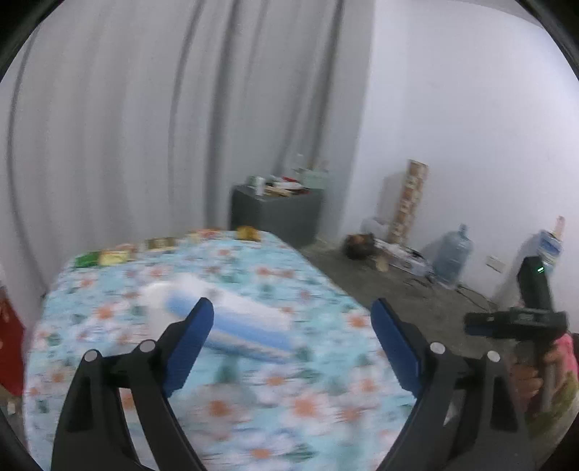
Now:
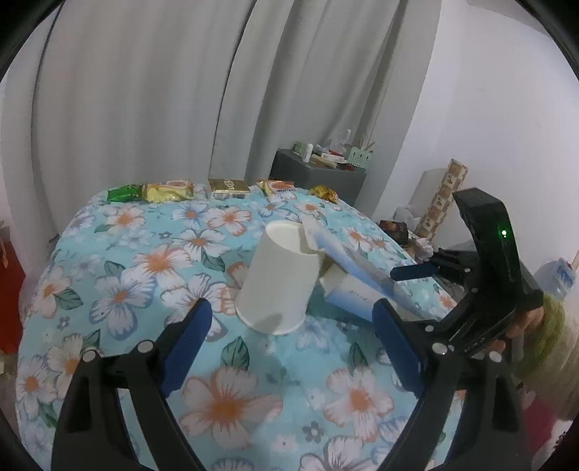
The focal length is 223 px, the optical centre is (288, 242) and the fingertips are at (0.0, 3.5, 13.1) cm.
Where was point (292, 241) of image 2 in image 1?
[160, 299]
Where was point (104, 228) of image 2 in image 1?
[72, 290]
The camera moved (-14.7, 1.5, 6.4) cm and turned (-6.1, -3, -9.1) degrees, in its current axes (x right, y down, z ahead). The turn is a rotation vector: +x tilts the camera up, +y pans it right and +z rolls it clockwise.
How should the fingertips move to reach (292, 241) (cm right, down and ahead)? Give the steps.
Same point in image 1: (160, 299)
Lens distortion: too large to triangulate
Depth by eye ~ 16.8 cm
Right of the camera = (x - centre x) * depth / focal length = (292 - 288) * 16.8 / 223 = 0.3 cm
Down from the camera = (y - centre y) * depth / focal length = (241 - 242) * 16.8 / 223 = -0.1 cm
From the fingertips = (right, down, depth) - fingertips = (0.3, -0.1, 16.8) - (0.0, 3.5, 13.1) = (0.3, -3.6, 3.7) cm
Would closing now pinch that exact spot? no
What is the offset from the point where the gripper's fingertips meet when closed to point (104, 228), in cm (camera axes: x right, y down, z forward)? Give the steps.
Same point in image 1: (72, 290)
Lens distortion: too large to triangulate
Depth by eye ~ 22.1 cm
Right of the camera ~ -24.5 cm
Down from the camera ~ -1.9 cm
From the fingertips = (right, down, depth) - fingertips = (-24.5, -1.9, 22.1) - (0.0, 3.5, 13.1) = (-24.5, -5.4, 9.0) cm
Would closing now pinch that exact spot? no
